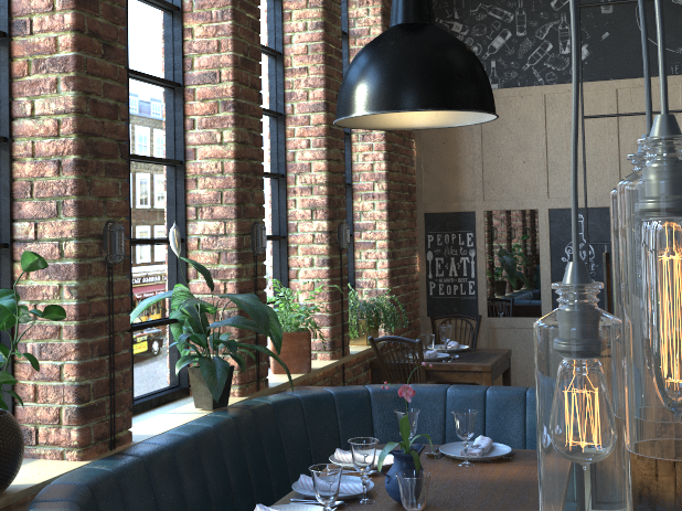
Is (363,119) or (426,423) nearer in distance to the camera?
(363,119)

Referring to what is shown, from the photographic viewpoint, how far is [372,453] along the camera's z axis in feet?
10.1

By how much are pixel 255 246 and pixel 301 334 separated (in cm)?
75

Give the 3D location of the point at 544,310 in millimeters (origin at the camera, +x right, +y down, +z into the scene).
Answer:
(1434, 384, 6969)

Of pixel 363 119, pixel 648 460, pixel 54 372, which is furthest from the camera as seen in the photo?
pixel 648 460

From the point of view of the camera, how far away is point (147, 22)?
402cm

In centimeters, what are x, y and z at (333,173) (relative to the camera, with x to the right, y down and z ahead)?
(-4, -46, 545)

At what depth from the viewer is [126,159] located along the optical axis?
10.8 feet

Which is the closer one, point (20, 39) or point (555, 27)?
point (20, 39)

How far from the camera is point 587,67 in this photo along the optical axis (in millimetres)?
6846

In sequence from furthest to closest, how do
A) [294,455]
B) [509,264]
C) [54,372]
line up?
[509,264]
[294,455]
[54,372]

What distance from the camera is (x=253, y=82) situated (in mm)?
4353

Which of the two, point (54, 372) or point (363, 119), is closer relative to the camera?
point (54, 372)

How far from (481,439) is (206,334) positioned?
1141mm

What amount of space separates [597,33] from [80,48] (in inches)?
185

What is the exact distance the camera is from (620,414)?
839 millimetres

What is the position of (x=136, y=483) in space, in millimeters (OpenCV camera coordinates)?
(-625, 697, 3003)

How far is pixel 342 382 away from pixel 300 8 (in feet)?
6.91

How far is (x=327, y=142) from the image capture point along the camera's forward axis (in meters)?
5.33

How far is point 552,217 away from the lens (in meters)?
6.94

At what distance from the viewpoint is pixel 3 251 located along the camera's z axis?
309cm

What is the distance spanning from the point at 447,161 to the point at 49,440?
15.1 ft

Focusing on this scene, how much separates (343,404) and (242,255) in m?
0.79
